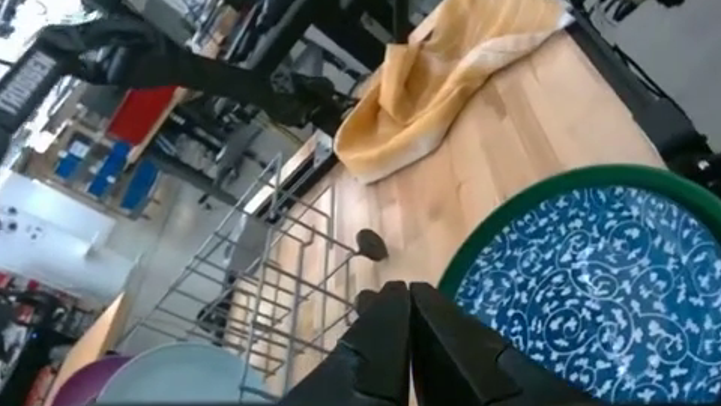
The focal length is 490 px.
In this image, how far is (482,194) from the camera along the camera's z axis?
519 mm

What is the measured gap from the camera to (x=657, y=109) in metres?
0.334

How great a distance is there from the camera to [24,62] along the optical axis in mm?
504

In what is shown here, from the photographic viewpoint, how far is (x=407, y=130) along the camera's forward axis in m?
0.655

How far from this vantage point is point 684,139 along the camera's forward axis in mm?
311

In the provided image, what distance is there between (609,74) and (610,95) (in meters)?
0.027

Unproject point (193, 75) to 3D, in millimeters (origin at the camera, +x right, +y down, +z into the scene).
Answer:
(-224, -170, 657)

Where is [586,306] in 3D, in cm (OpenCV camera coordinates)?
(15.9, 7.2, 33.7)

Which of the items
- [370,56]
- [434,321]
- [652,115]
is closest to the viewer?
[434,321]

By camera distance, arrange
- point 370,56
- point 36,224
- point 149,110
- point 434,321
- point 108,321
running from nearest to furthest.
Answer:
1. point 434,321
2. point 370,56
3. point 108,321
4. point 149,110
5. point 36,224

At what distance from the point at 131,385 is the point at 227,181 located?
11.309 feet

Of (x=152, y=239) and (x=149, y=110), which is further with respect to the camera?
(x=152, y=239)

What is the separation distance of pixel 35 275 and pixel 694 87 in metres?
5.090

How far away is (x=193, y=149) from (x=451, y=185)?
3.687 m

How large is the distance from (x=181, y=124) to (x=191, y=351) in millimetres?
3677

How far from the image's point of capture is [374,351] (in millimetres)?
70

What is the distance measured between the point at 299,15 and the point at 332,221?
631 millimetres

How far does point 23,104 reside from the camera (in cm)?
48.4

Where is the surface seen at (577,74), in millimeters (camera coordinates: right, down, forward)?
(222, -131, 496)

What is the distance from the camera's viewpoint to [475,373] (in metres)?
0.064

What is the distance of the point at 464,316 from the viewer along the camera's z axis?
85mm

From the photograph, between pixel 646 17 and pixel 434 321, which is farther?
pixel 646 17

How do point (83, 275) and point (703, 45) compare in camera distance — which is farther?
point (83, 275)
